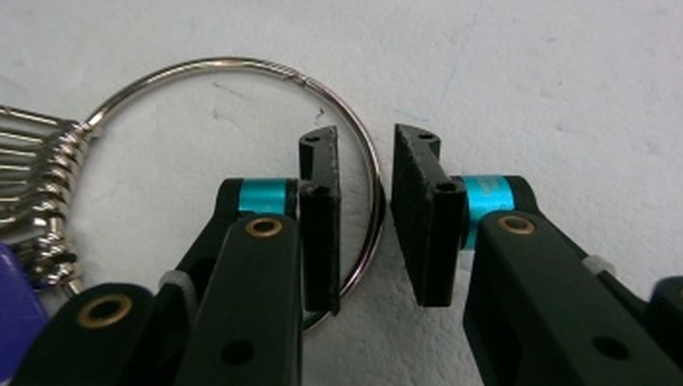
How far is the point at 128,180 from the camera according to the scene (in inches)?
4.47

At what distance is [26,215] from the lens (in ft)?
0.341

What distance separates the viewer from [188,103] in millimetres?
124

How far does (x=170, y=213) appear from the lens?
0.110 m

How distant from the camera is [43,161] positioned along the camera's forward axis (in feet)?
0.364

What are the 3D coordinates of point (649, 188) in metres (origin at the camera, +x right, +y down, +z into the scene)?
(0.081, -0.001, 0.111)

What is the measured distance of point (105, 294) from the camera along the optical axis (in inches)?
2.23

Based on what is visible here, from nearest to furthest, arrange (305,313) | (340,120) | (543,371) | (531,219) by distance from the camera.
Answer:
(543,371) < (531,219) < (305,313) < (340,120)

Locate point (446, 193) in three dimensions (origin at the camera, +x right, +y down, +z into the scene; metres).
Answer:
(0.018, 0.000, 0.074)

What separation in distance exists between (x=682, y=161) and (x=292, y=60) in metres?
0.113

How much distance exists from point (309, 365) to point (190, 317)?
4.1 cm

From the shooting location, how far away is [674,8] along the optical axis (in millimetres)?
137

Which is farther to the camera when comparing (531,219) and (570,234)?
(570,234)

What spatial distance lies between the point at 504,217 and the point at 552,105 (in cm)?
6.7

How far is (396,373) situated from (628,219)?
0.231 feet

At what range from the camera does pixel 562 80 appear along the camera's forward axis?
125 millimetres

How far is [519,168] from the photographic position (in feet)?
0.373

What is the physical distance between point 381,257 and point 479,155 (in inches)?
1.57

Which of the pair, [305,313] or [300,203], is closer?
[300,203]

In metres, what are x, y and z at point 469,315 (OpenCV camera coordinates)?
(0.022, 0.021, 0.074)

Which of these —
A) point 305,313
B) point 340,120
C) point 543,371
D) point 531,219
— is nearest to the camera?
point 543,371

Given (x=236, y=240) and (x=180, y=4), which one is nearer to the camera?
(x=236, y=240)

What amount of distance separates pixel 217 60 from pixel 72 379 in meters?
0.104
